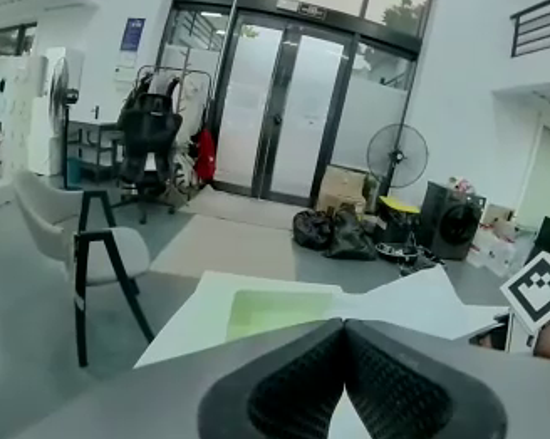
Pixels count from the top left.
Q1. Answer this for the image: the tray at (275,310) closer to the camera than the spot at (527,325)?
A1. No

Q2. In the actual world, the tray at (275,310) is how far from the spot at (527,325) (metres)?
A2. 0.355 m

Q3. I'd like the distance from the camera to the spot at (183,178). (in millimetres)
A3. 3011 mm

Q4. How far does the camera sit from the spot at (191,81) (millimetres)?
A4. 2756 mm

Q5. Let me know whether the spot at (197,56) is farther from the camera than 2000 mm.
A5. Yes

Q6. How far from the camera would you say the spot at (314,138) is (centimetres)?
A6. 321.3 cm

